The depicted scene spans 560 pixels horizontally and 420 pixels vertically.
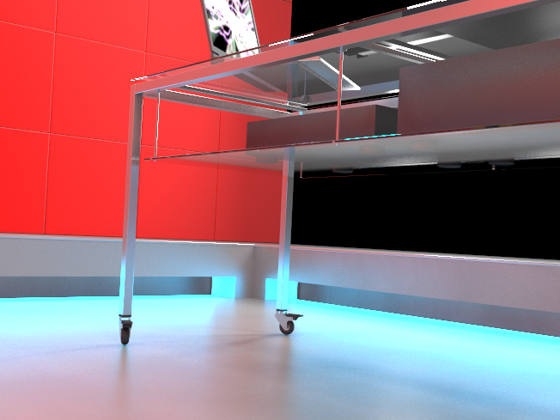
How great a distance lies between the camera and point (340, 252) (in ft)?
10.3

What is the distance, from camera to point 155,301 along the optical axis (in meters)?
3.18

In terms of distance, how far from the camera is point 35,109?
12.3 feet

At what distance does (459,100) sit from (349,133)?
28 cm

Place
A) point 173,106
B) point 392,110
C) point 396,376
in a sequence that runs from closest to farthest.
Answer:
point 392,110 < point 396,376 < point 173,106

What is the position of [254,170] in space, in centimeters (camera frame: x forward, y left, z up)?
(210, 7, 11)

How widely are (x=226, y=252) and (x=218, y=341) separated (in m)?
1.39

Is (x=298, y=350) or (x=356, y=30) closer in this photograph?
(x=356, y=30)

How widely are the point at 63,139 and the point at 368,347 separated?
2.30 meters

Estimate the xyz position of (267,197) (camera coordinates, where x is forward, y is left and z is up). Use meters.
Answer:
(4.65, 0.08, 0.07)

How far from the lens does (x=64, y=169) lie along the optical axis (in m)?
3.85

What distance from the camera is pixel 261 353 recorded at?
1.92m

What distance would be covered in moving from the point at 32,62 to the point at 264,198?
5.12ft

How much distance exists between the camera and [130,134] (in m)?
2.00

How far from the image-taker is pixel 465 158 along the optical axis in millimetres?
1547

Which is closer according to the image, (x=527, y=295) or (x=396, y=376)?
(x=396, y=376)

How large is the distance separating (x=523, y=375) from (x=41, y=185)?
2706 mm

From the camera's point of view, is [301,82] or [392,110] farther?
[301,82]

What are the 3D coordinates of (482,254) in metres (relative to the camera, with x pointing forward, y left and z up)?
(3.54, -0.95, -0.21)

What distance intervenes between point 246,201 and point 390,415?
329 centimetres

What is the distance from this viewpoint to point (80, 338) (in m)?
2.04

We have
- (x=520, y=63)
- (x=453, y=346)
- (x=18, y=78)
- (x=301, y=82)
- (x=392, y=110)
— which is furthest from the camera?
(x=18, y=78)

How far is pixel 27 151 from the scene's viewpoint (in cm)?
373
